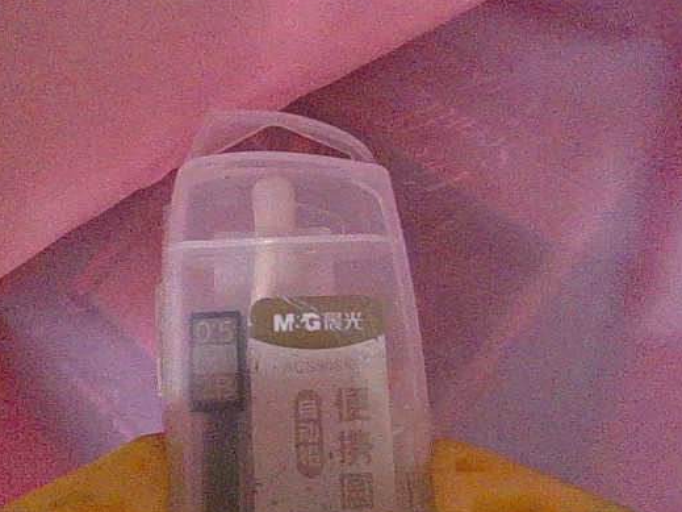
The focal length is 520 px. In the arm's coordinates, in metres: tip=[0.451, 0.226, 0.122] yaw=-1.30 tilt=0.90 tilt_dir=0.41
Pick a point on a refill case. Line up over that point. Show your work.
Refill case: at (288, 353)
Going straight down, the gripper lands at: (298, 469)
Offset right in the image ≈ 0.003 m
Offset up in the image ≈ 0.016 m
Image right, in the arm's axes = (cos(yaw), sin(yaw)) = (cos(-1.30), sin(-1.30)) = (0.267, -0.964)
Image up, in the arm's axes = (-sin(yaw), cos(yaw)) = (0.964, 0.267)
Move = offset right * image right + offset up * image up = 0.003 * (0.267, -0.964) + 0.016 * (0.964, 0.267) = (0.016, 0.001) m
New position = tip + move = (0.451, 0.226) + (0.016, 0.001) = (0.467, 0.227) m
Distance to move = sqrt(0.016^2 + 0.001^2) = 0.016 m
Lined up already (within 0.02 m)? 0.016 < 0.02, so yes
